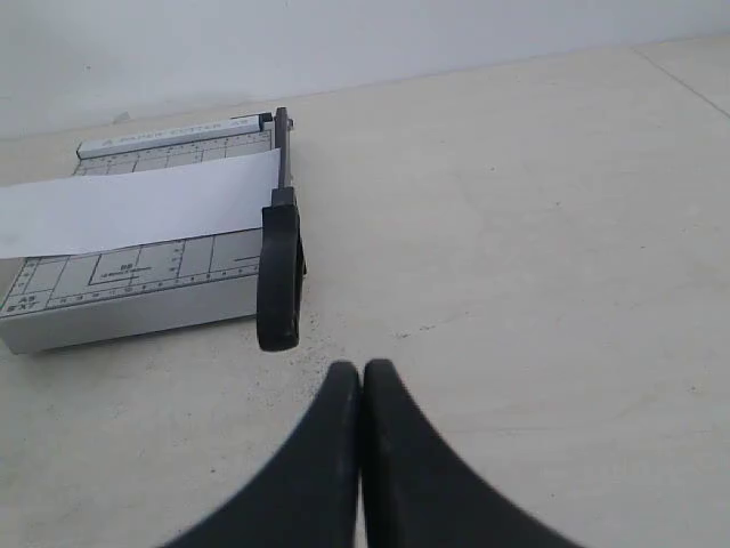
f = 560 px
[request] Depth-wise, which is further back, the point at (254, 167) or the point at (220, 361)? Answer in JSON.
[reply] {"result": "point at (254, 167)"}
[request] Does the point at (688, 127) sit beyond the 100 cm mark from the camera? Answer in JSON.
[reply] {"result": false}
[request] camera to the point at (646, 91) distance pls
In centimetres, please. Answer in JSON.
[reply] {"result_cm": 56.4}
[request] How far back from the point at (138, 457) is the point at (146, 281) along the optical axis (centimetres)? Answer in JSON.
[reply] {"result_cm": 5.5}
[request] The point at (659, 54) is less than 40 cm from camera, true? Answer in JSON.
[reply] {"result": false}
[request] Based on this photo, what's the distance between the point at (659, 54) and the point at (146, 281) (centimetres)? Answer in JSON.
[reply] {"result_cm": 59.2}
